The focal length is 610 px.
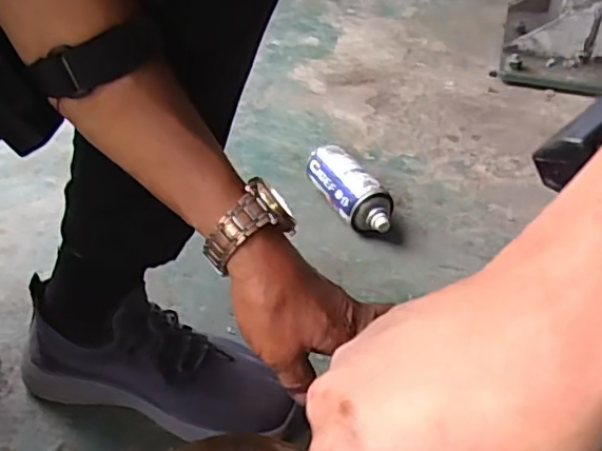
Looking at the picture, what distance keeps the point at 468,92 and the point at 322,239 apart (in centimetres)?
56.9

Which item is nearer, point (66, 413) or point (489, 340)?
point (489, 340)

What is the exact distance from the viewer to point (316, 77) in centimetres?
119.9

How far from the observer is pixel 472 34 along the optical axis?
1.414m

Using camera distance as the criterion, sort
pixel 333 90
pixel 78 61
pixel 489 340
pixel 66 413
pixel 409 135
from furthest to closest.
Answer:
pixel 333 90 → pixel 409 135 → pixel 66 413 → pixel 78 61 → pixel 489 340

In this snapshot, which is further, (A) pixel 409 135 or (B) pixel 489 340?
(A) pixel 409 135

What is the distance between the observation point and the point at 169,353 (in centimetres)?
51.5

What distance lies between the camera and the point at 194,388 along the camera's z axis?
1.698 ft

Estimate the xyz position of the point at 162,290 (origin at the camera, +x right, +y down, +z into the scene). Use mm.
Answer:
(-159, 75, 700)

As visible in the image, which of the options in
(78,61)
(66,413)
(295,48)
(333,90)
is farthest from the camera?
(295,48)

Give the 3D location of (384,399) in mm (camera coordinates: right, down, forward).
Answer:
(23, 49, 173)

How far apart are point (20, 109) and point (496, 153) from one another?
77.8 cm

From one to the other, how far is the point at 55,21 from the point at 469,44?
1195mm

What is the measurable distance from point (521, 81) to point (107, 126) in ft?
3.320

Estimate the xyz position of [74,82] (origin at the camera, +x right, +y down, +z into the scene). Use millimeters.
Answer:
(-122, -77, 327)

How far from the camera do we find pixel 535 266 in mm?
172

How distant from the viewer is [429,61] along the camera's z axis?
128.7 centimetres

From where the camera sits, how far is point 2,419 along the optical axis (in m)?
0.549

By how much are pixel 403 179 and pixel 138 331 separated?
0.509m

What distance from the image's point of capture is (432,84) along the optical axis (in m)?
1.189

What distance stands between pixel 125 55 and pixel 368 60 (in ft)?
3.246

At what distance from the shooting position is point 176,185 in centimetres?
35.1
